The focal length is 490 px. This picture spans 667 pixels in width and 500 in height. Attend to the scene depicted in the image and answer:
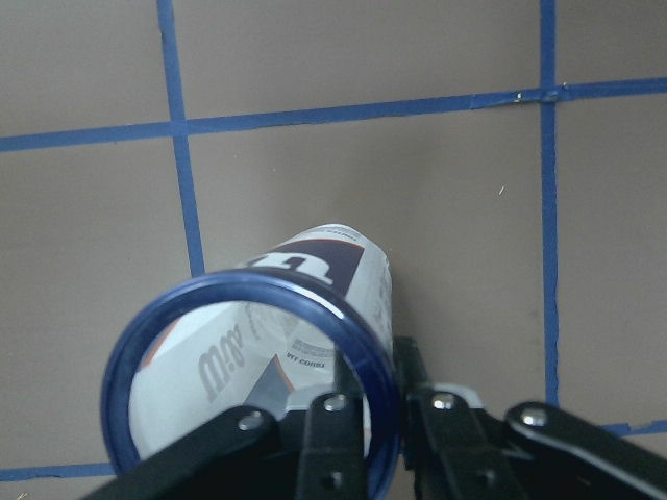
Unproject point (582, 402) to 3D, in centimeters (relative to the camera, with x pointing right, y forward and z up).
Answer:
(17.1, 34.6, -11.0)

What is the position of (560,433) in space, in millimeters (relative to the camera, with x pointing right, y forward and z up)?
(46, 102, -39)

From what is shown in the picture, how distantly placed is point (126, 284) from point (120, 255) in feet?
0.07

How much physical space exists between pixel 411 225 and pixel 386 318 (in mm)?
163

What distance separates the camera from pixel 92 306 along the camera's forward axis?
0.34 m

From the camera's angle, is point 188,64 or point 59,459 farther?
point 59,459

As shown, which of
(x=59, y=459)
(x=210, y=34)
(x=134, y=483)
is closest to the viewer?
(x=134, y=483)

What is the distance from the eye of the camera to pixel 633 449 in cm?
9.6

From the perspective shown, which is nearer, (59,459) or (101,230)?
(101,230)

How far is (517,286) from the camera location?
335 millimetres

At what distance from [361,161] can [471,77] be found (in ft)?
0.29

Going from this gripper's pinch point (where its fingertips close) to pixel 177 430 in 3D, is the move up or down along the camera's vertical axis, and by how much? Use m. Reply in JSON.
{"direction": "down", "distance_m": 0.019}

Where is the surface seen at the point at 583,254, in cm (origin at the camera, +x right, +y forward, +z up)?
(16.4, 33.2, -0.4)

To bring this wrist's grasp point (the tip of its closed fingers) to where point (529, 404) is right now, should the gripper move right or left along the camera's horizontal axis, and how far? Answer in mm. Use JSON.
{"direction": "right", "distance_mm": 32}

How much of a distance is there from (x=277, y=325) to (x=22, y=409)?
0.26 meters

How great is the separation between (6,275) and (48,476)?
154 millimetres

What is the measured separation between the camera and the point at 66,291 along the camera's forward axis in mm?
341

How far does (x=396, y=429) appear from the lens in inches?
5.15

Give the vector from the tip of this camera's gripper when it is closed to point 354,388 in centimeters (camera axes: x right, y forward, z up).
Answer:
(-0.8, -3.2, 0.2)

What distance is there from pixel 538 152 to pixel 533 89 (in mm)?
41

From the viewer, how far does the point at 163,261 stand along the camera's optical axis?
337 mm

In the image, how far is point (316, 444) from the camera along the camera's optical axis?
0.10 metres

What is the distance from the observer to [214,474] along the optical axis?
0.326 ft

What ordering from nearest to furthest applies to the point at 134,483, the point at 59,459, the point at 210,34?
the point at 134,483, the point at 210,34, the point at 59,459

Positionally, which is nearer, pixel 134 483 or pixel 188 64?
pixel 134 483

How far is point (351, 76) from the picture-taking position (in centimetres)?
31.8

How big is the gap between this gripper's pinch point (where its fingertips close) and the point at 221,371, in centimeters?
5.7
